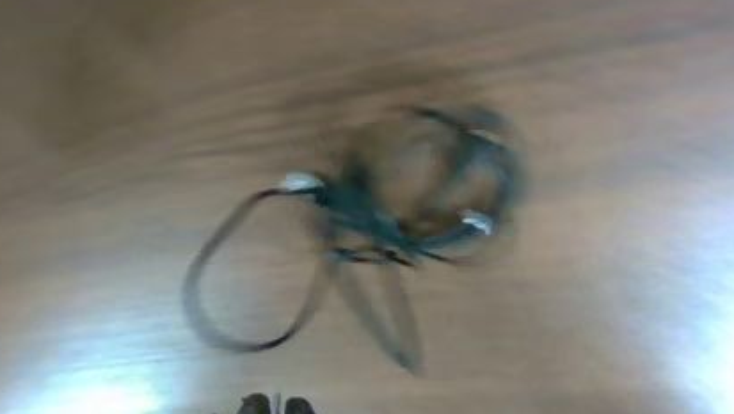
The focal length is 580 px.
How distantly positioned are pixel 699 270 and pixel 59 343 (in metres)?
0.439

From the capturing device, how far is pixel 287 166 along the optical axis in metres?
0.360

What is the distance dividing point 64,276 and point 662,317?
39.9 cm

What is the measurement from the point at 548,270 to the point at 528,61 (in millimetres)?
118

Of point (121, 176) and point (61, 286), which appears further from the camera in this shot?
point (61, 286)

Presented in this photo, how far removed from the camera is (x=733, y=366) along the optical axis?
34.1 centimetres

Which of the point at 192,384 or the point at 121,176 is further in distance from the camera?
the point at 192,384

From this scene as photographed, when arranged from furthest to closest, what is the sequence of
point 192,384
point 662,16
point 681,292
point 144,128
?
point 192,384 → point 144,128 → point 681,292 → point 662,16

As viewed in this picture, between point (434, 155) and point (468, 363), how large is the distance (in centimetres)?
13.2

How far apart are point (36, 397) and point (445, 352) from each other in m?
0.345

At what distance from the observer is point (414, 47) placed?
1.082 ft

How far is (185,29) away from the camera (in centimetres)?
35.1

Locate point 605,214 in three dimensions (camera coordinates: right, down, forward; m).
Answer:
(0.127, 0.004, 0.334)

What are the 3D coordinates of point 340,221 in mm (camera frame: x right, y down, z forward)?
(-18, 9, 362)

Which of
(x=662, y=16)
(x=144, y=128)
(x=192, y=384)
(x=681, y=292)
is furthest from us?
(x=192, y=384)

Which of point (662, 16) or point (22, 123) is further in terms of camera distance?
point (22, 123)

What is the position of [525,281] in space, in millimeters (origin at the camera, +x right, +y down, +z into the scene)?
(90, 43, 351)

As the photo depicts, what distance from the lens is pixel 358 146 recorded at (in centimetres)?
34.9

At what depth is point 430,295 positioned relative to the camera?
364mm

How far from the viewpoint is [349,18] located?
0.332 meters

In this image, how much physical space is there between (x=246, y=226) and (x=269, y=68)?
0.339 feet

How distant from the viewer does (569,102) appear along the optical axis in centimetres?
32.3

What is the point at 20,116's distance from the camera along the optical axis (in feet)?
1.275
